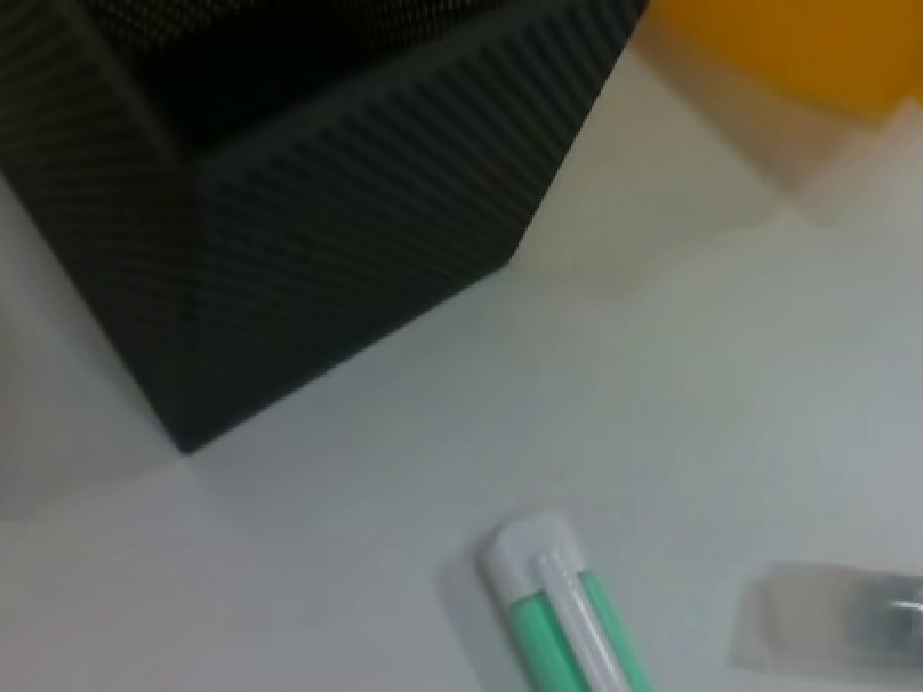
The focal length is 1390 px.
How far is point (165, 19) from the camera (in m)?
0.256
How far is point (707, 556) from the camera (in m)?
0.246
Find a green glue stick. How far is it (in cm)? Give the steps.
Pixel: (592, 684)
Opposite edges: (525, 664), (617, 619)
Span in the image = √((617 − 525)² + (664 − 619)²) = 102 px
True span ≈ 1.6 cm
Distance = focal length × true span ÷ span in the image = 1390 × 1.6 ÷ 102 = 21.8 cm
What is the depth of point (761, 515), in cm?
25.1
